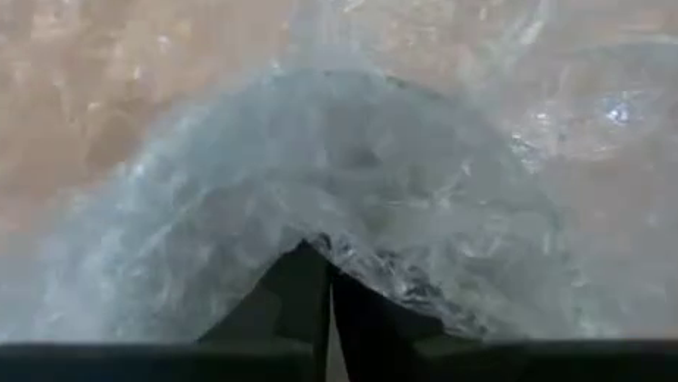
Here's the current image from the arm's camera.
Input: What's the range from the camera to the spot at pixel [637, 215]? [meters] Round it. Tell me briefly.
Output: 0.22 m or so.
Input: What's the range from the camera to the spot at pixel [107, 169]? [meters] Round it. Tell me briefly.
Output: 0.19 m or so.
Input: What's the range from the camera to the spot at pixel [386, 272]? [meters] Round it. Tell me briefly.
Output: 0.08 m or so.
Input: What's the range from the camera to the spot at pixel [27, 27]? [meters] Round it. Tell me briefly.
Output: 0.21 m or so.
Input: What's the range from the camera to the spot at pixel [618, 72]? [meters] Round it. Tell me briefly.
Output: 0.25 m or so.
Input: What's the range from the camera to the spot at pixel [499, 16]? [meters] Round it. Tell me briefly.
Output: 0.25 m or so.
